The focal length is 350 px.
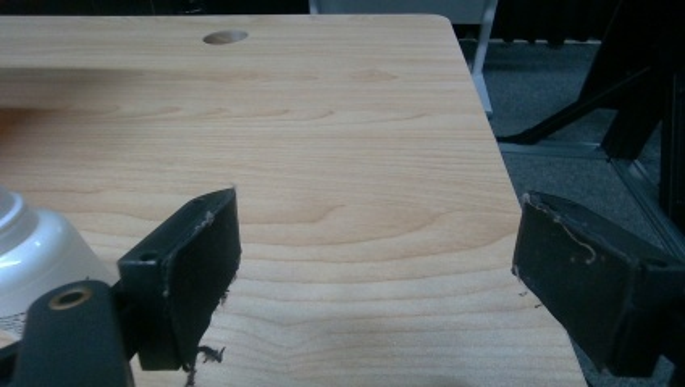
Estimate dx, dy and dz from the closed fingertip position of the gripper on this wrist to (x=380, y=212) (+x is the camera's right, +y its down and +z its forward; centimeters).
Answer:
(1.1, 0.3, 6.5)

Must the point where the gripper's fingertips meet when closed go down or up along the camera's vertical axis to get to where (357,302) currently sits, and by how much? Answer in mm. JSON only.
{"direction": "down", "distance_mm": 37}

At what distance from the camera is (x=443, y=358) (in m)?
0.122

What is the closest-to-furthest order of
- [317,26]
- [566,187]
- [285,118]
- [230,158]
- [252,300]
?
[252,300], [230,158], [285,118], [317,26], [566,187]

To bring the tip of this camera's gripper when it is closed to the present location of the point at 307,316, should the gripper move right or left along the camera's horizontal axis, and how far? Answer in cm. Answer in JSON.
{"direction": "left", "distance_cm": 2.2}

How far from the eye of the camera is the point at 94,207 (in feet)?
0.610

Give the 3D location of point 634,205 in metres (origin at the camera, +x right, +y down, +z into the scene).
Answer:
(0.824, 0.035, 0.982)

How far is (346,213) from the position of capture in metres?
0.177

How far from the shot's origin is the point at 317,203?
183 millimetres

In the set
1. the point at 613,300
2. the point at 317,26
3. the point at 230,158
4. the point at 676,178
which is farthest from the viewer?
the point at 676,178

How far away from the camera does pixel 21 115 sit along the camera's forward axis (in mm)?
265

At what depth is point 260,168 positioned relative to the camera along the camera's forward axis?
20.7cm

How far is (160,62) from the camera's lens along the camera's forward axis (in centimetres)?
33.9

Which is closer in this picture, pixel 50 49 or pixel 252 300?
pixel 252 300

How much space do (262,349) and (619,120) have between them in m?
1.310

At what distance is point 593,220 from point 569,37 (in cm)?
215.3

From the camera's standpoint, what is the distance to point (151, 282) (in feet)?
0.203

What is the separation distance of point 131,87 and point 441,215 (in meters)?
0.278

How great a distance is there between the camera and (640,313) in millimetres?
61

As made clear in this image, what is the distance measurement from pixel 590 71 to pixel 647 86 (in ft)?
0.460

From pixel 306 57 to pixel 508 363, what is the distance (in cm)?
29.9

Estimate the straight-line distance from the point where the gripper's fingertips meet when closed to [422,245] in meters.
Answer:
0.058

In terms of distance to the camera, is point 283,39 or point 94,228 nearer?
point 94,228

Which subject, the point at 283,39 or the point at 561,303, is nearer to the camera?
the point at 561,303

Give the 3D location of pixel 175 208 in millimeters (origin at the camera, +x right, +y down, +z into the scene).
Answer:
(-87, 8, 183)

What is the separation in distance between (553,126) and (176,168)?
117.6 cm

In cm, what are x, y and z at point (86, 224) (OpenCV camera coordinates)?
(-12.9, 1.6, 17.6)
